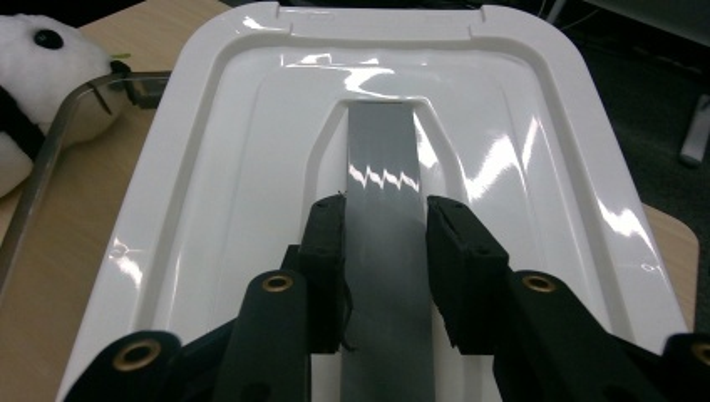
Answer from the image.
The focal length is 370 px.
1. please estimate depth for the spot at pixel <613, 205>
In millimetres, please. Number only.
136
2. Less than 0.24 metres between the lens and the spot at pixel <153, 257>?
yes
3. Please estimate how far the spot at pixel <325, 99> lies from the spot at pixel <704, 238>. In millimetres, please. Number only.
1569
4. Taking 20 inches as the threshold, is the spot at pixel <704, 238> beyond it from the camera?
yes
